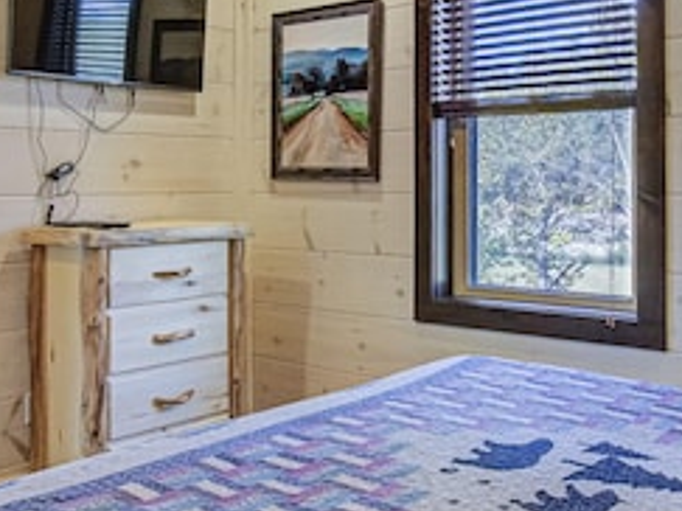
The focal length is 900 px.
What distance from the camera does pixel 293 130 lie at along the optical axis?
3780 mm

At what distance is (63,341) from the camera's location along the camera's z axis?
314cm

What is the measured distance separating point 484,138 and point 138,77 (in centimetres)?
136

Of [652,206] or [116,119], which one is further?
[116,119]

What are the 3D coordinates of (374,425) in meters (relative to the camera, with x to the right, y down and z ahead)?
(0.08, 0.38, 2.02)

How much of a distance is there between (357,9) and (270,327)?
1.39m

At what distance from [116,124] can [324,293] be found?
1.07 meters

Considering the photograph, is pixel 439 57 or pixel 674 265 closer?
pixel 674 265

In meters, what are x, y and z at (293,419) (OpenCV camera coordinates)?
(-0.11, 0.37, 2.05)

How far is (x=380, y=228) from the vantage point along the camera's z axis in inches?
138

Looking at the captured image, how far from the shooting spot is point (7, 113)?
324cm

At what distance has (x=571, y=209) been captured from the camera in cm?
308

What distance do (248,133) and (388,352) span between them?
1.21m

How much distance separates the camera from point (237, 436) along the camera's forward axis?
191 cm

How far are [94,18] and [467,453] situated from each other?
233 cm

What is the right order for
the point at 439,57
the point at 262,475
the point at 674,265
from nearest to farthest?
the point at 262,475, the point at 674,265, the point at 439,57

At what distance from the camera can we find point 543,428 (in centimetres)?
200

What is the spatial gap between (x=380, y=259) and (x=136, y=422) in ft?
3.63

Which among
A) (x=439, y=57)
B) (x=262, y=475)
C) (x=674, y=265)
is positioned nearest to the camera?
(x=262, y=475)

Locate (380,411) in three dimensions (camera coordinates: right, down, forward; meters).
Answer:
(0.09, 0.37, 2.14)

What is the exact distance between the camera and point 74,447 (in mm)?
3084

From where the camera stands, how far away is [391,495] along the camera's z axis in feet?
5.17

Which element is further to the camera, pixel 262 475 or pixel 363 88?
pixel 363 88
